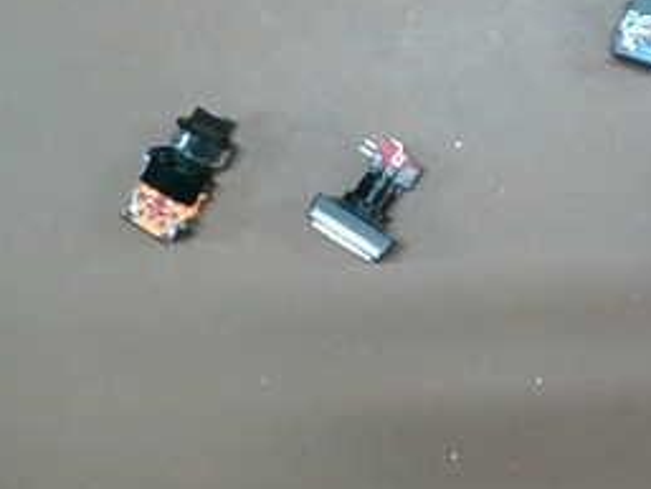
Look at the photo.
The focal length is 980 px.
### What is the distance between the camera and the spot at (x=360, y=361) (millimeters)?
587 mm

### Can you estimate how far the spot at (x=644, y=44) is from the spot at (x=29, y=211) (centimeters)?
37.6 cm

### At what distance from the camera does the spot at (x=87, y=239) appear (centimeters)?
61.4 cm

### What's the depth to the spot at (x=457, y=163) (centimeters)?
56.3 cm

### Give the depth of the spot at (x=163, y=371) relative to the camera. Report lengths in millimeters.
613 mm

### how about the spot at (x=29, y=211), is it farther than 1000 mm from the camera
No

